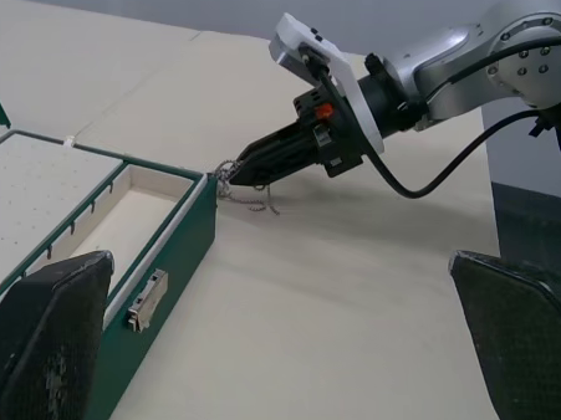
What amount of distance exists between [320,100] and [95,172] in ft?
0.527

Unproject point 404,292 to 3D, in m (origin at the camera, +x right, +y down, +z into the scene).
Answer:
(0.085, 0.057, 0.345)

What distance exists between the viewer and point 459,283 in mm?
103

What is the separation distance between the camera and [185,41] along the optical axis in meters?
0.681

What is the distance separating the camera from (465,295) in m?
0.100

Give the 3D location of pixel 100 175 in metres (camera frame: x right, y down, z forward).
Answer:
(-0.121, -0.023, 0.319)

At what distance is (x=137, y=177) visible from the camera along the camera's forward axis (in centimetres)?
33.9

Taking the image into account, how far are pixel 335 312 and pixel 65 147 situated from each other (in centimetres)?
22.1

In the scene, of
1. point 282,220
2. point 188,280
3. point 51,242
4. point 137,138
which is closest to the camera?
point 51,242

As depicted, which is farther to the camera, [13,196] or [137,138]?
[137,138]

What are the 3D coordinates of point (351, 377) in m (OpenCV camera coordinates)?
(0.041, 0.098, 0.289)

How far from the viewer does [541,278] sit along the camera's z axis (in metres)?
0.080

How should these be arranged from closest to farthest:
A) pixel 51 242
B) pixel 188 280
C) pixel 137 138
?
pixel 51 242 → pixel 188 280 → pixel 137 138

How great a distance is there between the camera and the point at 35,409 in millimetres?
61

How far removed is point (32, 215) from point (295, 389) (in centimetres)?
18.5

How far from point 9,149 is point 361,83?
25.2cm

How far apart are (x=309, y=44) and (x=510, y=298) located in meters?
0.254

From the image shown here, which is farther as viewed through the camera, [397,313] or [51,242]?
[397,313]

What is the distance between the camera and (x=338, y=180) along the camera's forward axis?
1.449 feet

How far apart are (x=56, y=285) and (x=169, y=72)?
559mm

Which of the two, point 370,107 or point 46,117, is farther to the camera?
point 46,117

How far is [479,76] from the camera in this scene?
1.058 feet

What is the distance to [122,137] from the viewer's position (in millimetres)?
467
